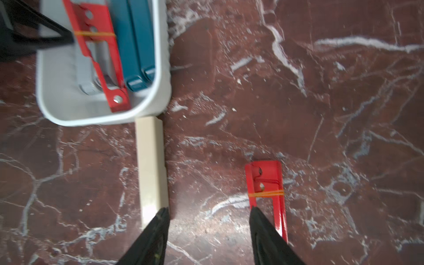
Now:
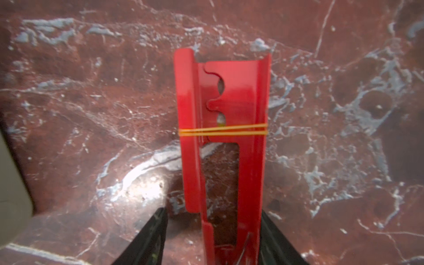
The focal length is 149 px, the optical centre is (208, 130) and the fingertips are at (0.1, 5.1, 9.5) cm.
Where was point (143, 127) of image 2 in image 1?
[225, 184]
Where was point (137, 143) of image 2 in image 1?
[221, 191]
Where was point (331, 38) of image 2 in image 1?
[314, 155]
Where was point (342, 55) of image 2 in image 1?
[320, 163]
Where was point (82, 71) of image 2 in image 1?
[203, 157]
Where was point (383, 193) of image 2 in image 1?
[355, 241]
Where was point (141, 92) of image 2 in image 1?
[226, 169]
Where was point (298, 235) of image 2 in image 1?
[304, 259]
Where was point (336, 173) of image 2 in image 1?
[324, 223]
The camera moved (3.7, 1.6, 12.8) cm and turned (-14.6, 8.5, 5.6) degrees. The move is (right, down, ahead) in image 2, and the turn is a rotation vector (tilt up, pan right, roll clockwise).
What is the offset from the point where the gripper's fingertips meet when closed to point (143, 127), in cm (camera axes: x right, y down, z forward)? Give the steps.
Match in image 1: (225, 184)
Lens distortion: small
Without the rotation = (225, 184) rotated by (14.6, -8.5, -5.6) degrees = (205, 143)
Parallax in x = 205 - 143 = 62 px
Pixels from centre = 205 - 208 = -3 px
Depth = (focal length * move right - pixels from centre * move ahead) / parallax = (149 * 3.7 - (-3) * 12.8) / 62 = (551.3 - (-38.4)) / 62 = 589.7 / 62 = 9.5 cm
Right of the camera = (x - centre x) * depth / focal length = (143 - 208) * 9.5 / 149 = -4.1 cm
Down from the camera = (y - centre y) * depth / focal length = (127 - 130) * 9.5 / 149 = -0.2 cm
Offset = (right, down, depth) - fingertips = (-4.1, -0.2, 9.5) - (0.1, 5.1, 9.5) = (-4.2, -5.3, 0.0) cm
Between the fingers? no
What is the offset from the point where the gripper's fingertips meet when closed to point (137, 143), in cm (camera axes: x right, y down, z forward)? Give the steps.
Match in image 1: (221, 191)
Lens distortion: small
Without the rotation = (221, 191) rotated by (14.6, -8.5, -5.6) degrees = (202, 150)
Parallax in x = 202 - 137 = 65 px
Pixels from centre = 202 - 208 = -6 px
Depth = (focal length * move right - pixels from centre * move ahead) / parallax = (149 * 3.7 - (-6) * 12.8) / 65 = (551.3 - (-76.8)) / 65 = 628.1 / 65 = 9.7 cm
Right of the camera = (x - centre x) * depth / focal length = (137 - 208) * 9.7 / 149 = -4.6 cm
Down from the camera = (y - centre y) * depth / focal length = (143 - 130) * 9.7 / 149 = 0.8 cm
Offset = (right, down, depth) - fingertips = (-4.6, 0.8, 9.7) - (0.1, 5.1, 9.5) = (-4.7, -4.3, 0.2) cm
Between the fingers? no
